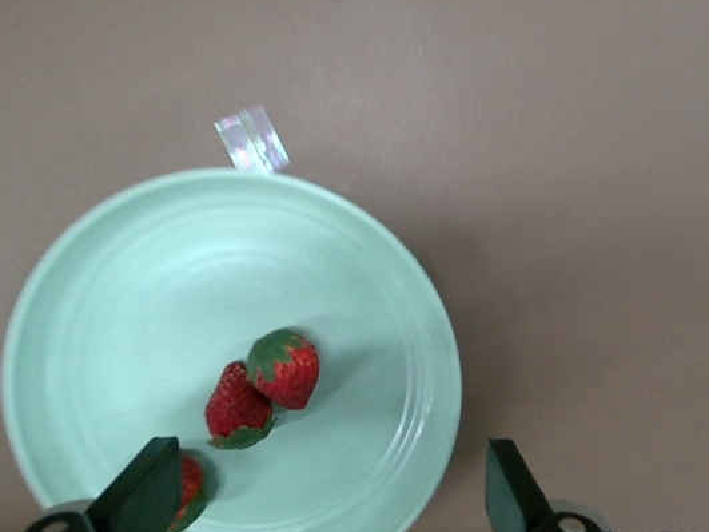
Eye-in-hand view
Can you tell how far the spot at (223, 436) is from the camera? Roughly 23.1 centimeters.
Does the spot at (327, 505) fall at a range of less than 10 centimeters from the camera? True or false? False.
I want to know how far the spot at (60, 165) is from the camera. Roughly 24.3 centimeters.
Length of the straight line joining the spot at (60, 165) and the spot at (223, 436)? Roughly 14.6 centimeters.
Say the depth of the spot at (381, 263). Roughly 23.1 centimeters.
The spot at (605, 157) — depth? Roughly 23.9 centimeters.
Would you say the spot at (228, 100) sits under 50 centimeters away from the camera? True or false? True.
